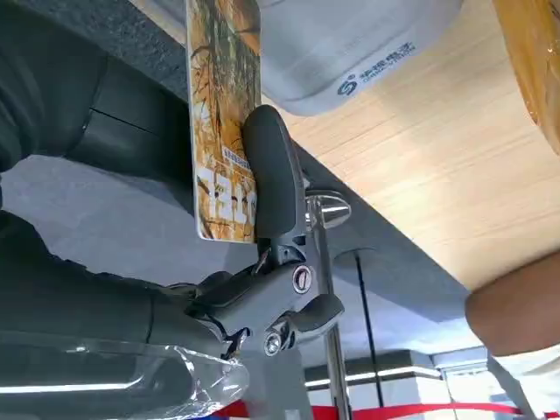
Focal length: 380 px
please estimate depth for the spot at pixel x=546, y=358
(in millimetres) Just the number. 489
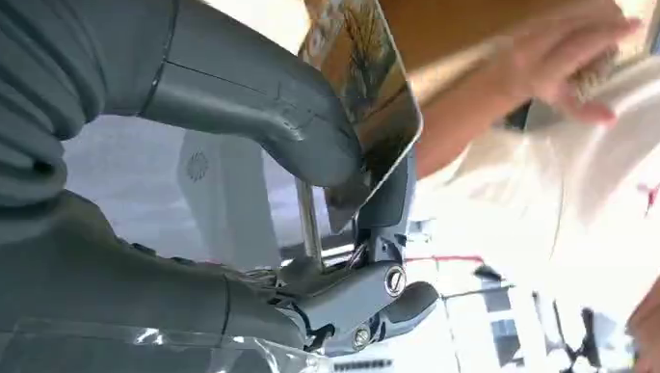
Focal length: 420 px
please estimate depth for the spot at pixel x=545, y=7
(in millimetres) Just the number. 197
